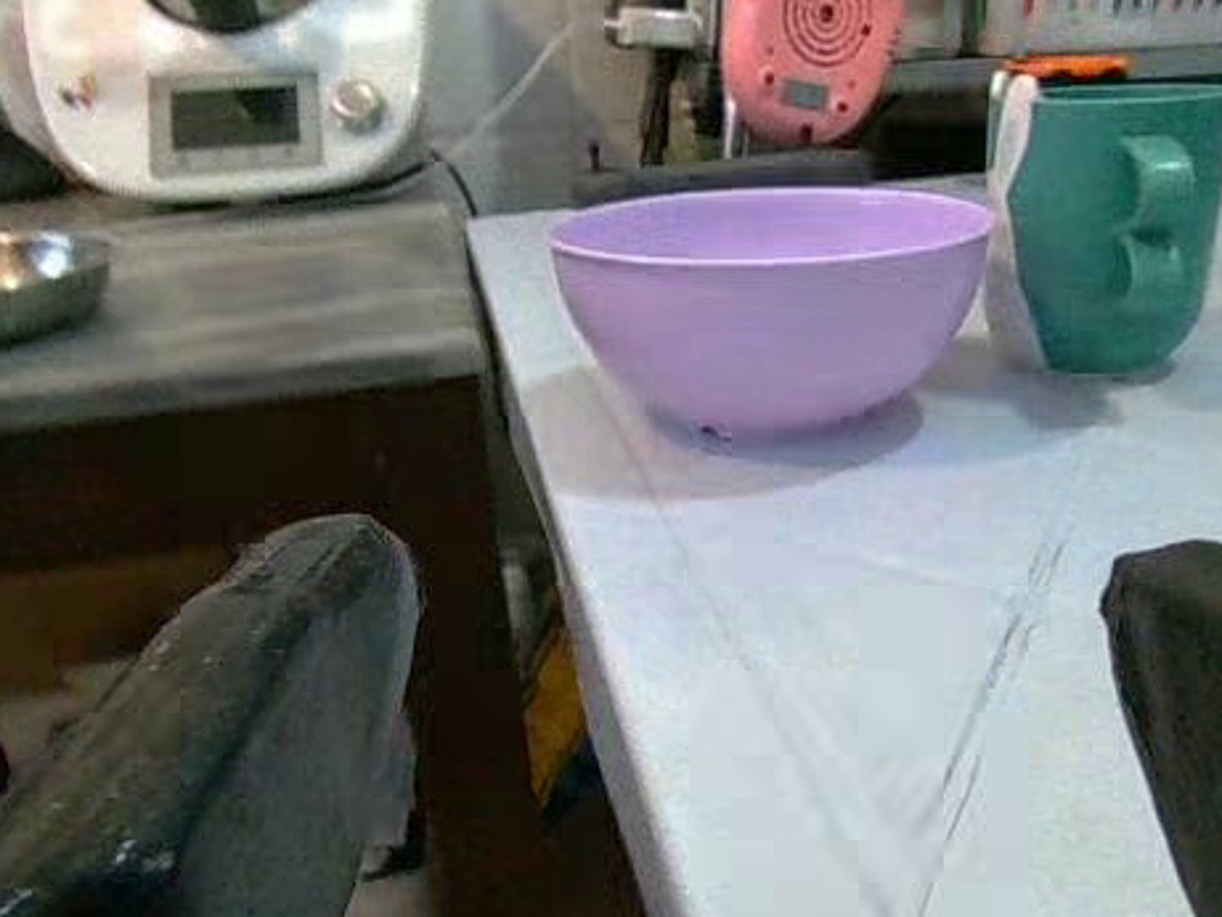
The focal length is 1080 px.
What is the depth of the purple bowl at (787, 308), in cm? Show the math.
Real size ~ 12.2 cm
Edge pixels: (575, 321), (972, 298)
Size in pixels = sqrt((972 - 575)**2 + (321 - 298)**2) = 398 px
Depth = focal length * real size / size in pixels = 1080 * 12.2 / 398 = 33.1 cm
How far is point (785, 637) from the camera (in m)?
0.248
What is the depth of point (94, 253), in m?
0.580
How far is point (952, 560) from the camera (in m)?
0.276
